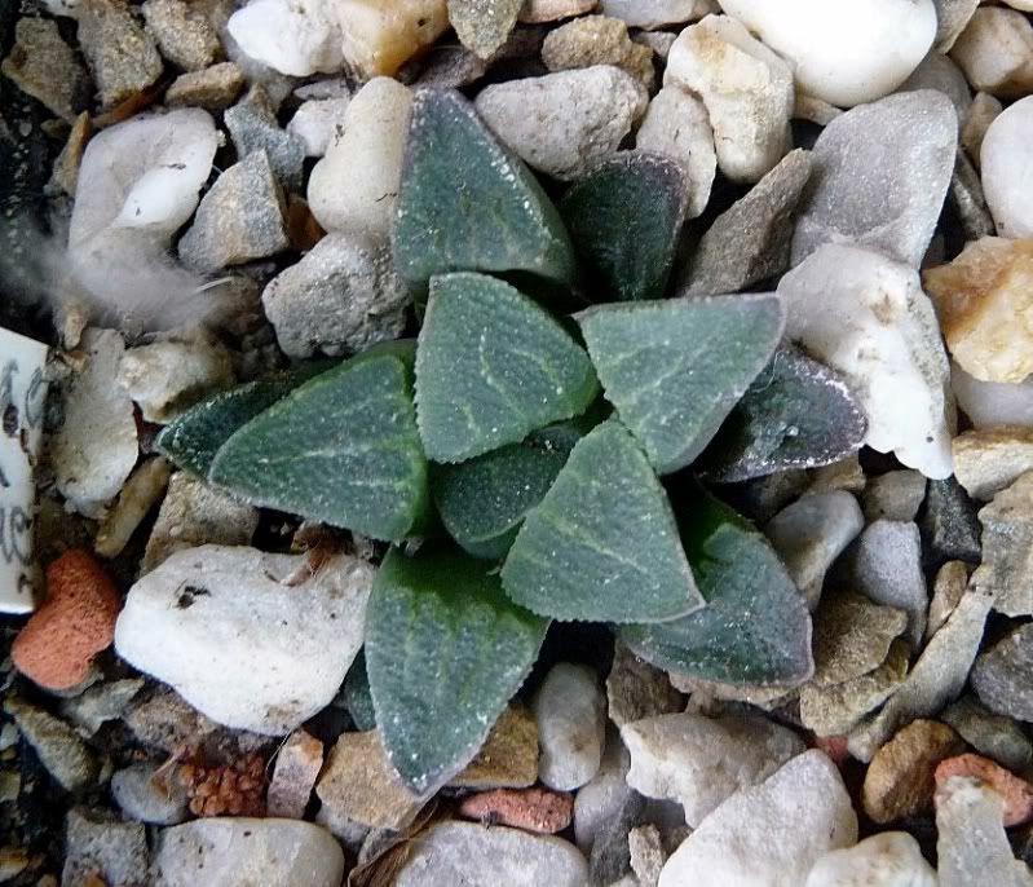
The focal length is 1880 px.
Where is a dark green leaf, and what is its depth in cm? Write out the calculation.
Pixel: (444, 661)
Endpoints: (431, 788), (454, 555)
Apparent span = √((454 − 431)² + (788 − 555)²) = 234 px
Actual span ≈ 1.4 cm
Depth = focal length × actual span / apparent span = 1880 × 1.4 / 234 = 11.2 cm
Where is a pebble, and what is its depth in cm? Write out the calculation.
Pixel: (247, 634)
Endpoints: (118, 626), (361, 639)
Apparent span = √((361 − 118)² + (639 − 626)²) = 243 px
Actual span ≈ 1.6 cm
Depth = focal length × actual span / apparent span = 1880 × 1.6 / 243 = 12.4 cm
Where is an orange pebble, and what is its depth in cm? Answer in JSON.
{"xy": [69, 623], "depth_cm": 12.7}
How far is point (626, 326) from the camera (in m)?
0.112
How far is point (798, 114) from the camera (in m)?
0.131
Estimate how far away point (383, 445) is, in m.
0.118
